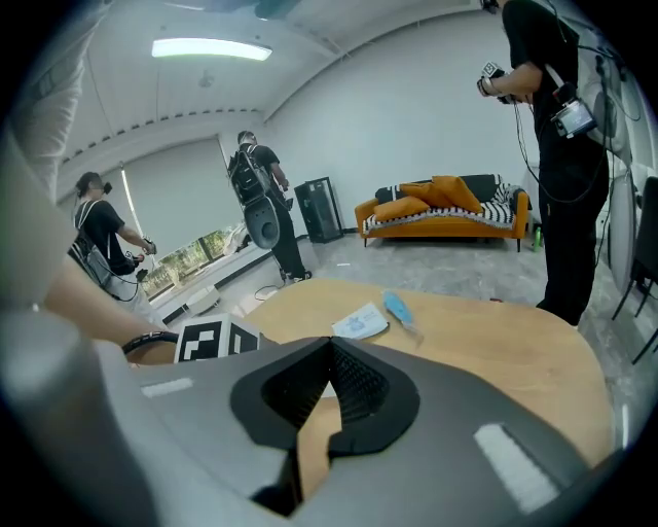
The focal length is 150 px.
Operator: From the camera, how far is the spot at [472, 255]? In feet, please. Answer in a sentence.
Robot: That's 4.2 feet.
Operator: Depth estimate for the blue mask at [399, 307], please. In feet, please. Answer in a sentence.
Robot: The camera is 1.3 feet from the blue mask at [399, 307].
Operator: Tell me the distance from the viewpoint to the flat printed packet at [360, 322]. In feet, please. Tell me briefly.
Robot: Depth: 1.3 feet.
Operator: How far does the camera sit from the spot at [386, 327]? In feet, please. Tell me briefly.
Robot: 1.2 feet from the camera.
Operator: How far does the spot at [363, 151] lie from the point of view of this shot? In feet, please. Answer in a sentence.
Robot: The camera is 6.1 feet from the spot at [363, 151].
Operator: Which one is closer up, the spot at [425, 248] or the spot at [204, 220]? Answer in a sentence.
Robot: The spot at [425, 248] is in front.
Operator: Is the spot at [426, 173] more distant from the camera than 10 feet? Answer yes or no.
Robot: No
